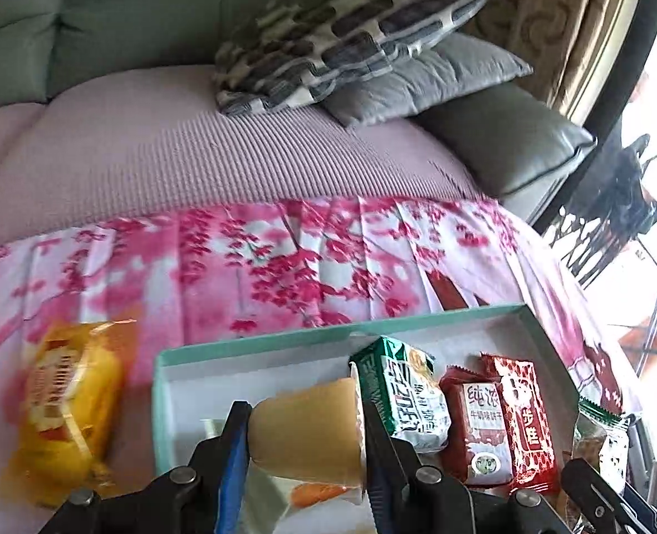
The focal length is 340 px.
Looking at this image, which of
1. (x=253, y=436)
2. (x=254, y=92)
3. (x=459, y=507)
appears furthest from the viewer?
(x=254, y=92)

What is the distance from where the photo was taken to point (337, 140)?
1.378 ft

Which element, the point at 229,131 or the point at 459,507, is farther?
the point at 229,131

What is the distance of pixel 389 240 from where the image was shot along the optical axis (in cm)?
31.5

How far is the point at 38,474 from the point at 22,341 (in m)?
0.103

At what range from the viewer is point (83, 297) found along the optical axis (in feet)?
0.620

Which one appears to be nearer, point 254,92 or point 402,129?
point 254,92

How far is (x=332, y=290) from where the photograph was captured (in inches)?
9.86

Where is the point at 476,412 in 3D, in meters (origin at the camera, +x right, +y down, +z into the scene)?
(0.091, 0.083, 0.178)

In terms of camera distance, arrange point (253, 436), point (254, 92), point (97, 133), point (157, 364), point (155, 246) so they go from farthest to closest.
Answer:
point (254, 92) > point (97, 133) > point (155, 246) > point (157, 364) > point (253, 436)

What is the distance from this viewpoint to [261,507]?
4.90 inches

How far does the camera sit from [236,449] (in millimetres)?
83

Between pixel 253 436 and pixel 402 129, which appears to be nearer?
pixel 253 436

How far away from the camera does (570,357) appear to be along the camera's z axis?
28.3 cm

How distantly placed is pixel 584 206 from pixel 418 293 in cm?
124.5

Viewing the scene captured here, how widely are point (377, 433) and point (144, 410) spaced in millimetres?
131

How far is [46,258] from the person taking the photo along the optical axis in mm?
202

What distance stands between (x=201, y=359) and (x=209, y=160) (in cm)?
23.9

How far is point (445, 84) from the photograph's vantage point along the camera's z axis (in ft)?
1.574

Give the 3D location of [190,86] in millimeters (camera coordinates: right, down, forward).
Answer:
(-209, -300, 464)

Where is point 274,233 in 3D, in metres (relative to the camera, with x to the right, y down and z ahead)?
(-0.044, -0.028, 0.281)

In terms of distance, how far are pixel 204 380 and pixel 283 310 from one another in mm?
73

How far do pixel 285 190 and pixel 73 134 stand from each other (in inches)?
11.60
